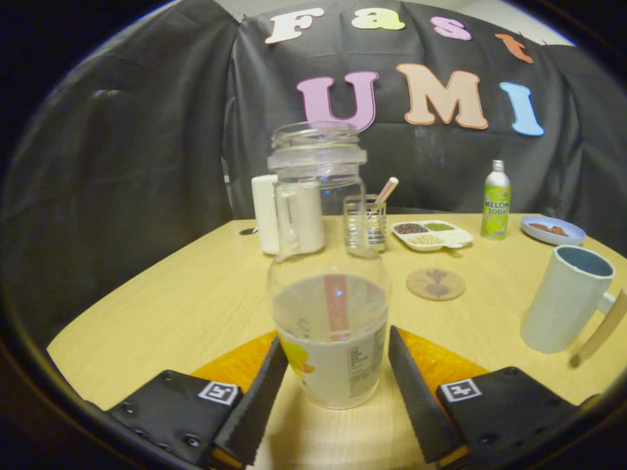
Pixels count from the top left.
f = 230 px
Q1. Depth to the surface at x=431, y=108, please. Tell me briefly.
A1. 62.6 cm from the camera.

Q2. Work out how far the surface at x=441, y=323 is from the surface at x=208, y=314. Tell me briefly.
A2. About 29.3 cm, straight-line.

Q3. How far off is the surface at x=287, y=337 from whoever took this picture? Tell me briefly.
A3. Maybe 10.0 cm.

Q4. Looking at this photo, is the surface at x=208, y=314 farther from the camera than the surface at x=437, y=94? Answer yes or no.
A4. No

